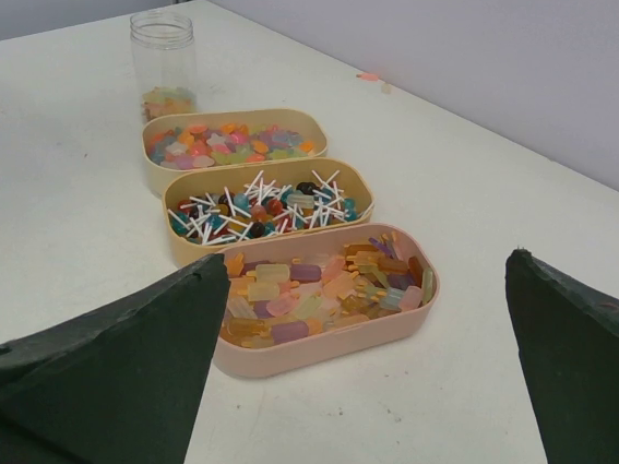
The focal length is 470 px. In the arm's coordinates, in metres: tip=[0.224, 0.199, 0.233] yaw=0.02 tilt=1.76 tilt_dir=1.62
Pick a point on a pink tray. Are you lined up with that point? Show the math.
Pink tray: pixel (238, 360)
Going straight down, the gripper lands: below the image
Offset right in the image: about -0.056 m
Offset up in the image: about 0.078 m
Image right, in the arm's axes = (cos(yaw), sin(yaw)) = (cos(0.02), sin(0.02)) = (1.000, 0.020)
Image up, in the arm's axes = (-sin(yaw), cos(yaw)) = (-0.020, 1.000)
Move = offset right * image right + offset up * image up = -0.056 * (1.000, 0.020) + 0.078 * (-0.020, 1.000) = (-0.058, 0.077) m
Target = tip + move = (0.224, 0.199) + (-0.058, 0.077) = (0.166, 0.276) m
Distance to move = sqrt((-0.058)^2 + 0.077^2) = 0.096 m
Lined up (within 0.02 m)? 0.096 >= 0.02, so no
